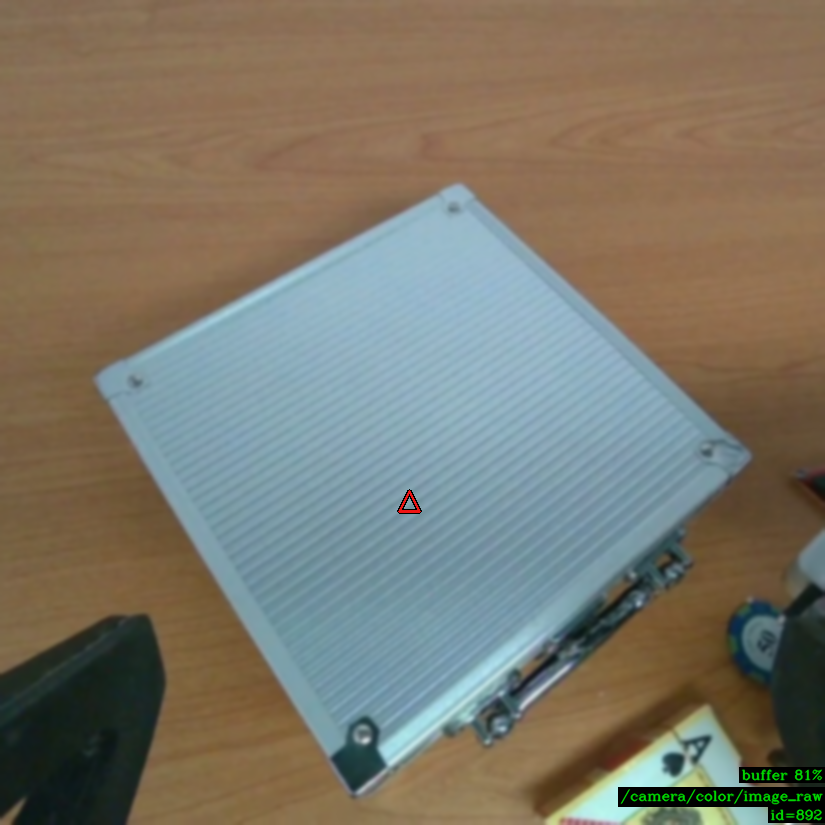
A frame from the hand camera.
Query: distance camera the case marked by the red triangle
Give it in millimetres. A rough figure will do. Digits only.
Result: 267
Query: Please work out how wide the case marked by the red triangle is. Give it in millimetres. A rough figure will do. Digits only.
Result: 200
